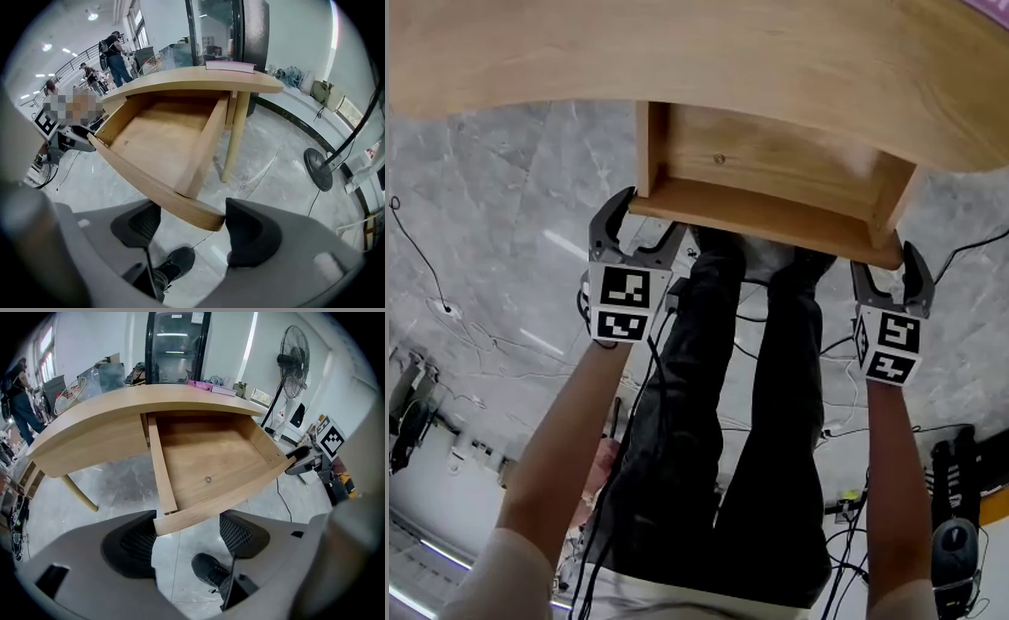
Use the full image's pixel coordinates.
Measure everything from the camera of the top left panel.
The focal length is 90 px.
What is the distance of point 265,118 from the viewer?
79.1 centimetres

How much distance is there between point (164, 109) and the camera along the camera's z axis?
293 millimetres

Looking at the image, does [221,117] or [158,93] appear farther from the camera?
[158,93]

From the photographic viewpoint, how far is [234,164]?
529 mm

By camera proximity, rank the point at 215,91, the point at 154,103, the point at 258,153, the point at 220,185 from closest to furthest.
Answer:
1. the point at 215,91
2. the point at 154,103
3. the point at 220,185
4. the point at 258,153

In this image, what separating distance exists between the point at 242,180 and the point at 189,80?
520 millimetres

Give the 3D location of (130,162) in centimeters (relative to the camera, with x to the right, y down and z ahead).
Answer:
(-15.9, 1.9, 20.7)

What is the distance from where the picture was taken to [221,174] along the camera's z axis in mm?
504

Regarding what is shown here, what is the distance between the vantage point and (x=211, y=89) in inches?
5.12

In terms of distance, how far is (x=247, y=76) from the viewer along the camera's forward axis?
0.151 metres

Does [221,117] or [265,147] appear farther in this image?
[265,147]

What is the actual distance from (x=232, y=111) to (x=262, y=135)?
0.662m

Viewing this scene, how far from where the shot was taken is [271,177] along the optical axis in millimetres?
441

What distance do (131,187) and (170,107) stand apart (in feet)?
1.735

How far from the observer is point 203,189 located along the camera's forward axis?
466 mm

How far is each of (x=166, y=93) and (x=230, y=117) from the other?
28.3 cm

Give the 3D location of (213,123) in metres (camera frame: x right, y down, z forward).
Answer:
(0.033, -0.046, 0.132)
